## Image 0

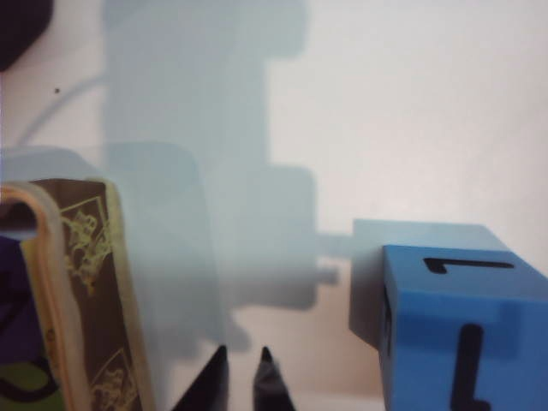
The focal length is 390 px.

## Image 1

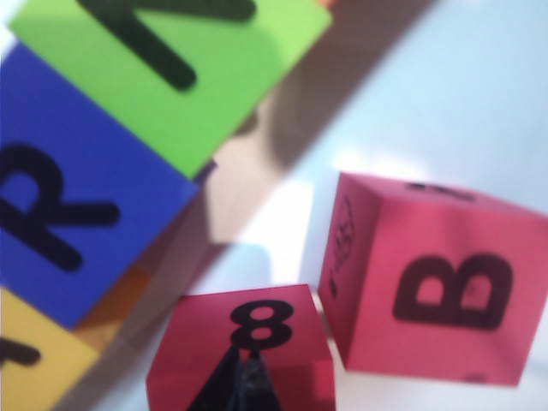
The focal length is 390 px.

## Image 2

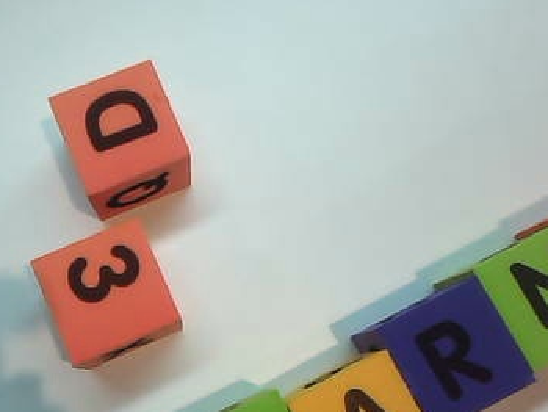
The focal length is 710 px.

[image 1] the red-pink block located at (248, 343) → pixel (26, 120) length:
7.9cm
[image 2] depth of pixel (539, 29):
40.8cm
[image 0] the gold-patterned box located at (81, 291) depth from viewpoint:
15.9cm
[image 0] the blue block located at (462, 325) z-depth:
11.7cm
